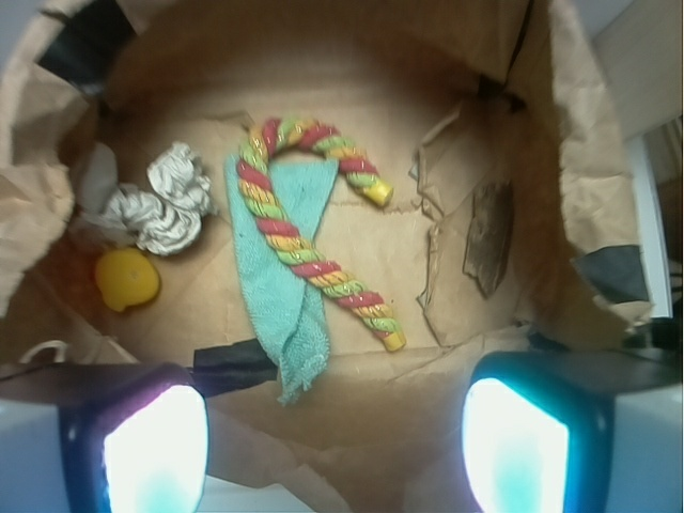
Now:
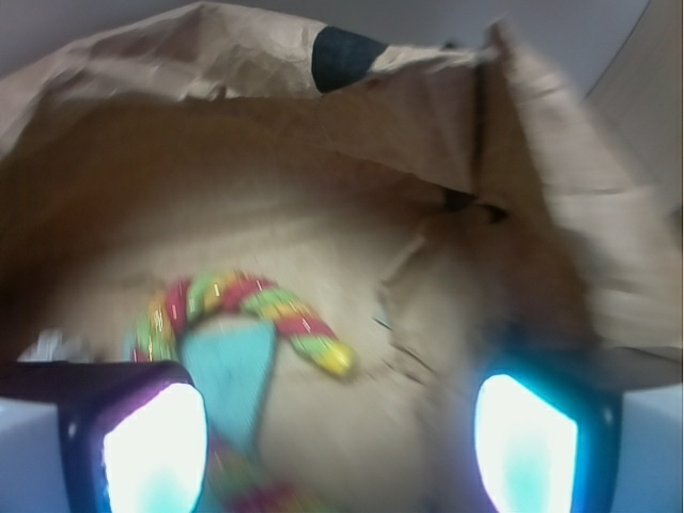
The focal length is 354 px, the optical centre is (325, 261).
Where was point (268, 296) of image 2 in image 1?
[337, 140]
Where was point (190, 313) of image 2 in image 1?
[278, 145]
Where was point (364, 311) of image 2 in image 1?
[402, 165]
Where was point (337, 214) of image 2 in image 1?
[392, 87]
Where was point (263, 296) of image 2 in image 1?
[333, 139]
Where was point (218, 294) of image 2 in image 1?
[300, 133]
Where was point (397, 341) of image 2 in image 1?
[421, 189]
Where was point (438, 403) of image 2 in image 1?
[442, 235]
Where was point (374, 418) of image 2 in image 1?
[397, 237]
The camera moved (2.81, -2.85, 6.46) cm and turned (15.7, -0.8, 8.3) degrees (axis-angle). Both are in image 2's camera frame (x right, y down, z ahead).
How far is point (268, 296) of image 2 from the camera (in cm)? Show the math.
Match in image 1: (337, 140)
Lens distortion: small
Corrected for the turn = (337, 140) rotated by (-15.7, 0.8, -8.3) degrees = (331, 240)
Shift in x = 331 - 268 = 63 px
Pixels from centre = 331 - 325 = 6 px
Depth = (focal length × move right - pixels from centre × move ahead) / shift = (354 × 2.81 - 6 × 6.46) / 63 = (994.74 - 38.76) / 63 = 955.98 / 63 = 15.2 cm
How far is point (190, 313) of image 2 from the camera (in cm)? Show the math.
Match in image 1: (278, 145)
Lens distortion: small
Corrected for the turn = (278, 145) rotated by (-15.7, 0.8, -8.3) degrees = (276, 253)
Shift in x = 276 - 190 = 86 px
Pixels from centre = 276 - 325 = -49 px
Depth = (focal length × move right - pixels from centre × move ahead) / shift = (354 × 2.81 - (-49) × 6.46) / 86 = (994.74 - (-316.54)) / 86 = 1311.28 / 86 = 15.2 cm
